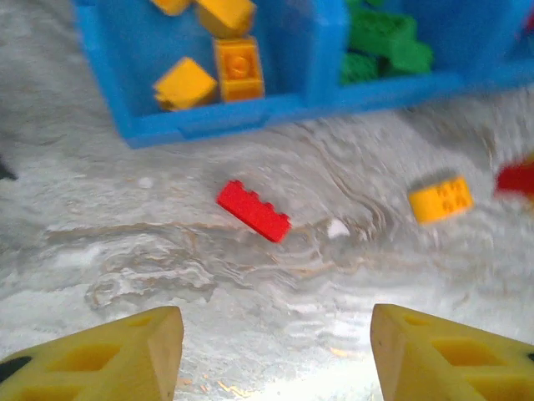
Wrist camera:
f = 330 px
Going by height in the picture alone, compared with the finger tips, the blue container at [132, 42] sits higher.
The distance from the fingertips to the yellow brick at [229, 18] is 27 cm.
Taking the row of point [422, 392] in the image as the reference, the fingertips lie above it.
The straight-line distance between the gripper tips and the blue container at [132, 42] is 30 cm.
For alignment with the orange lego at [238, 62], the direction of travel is left.
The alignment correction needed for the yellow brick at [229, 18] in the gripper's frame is 4 cm to the left and 9 cm up.
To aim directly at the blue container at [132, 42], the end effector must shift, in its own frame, up.
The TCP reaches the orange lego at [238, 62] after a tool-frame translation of 3 cm to the left, 6 cm up and 22 cm forward.
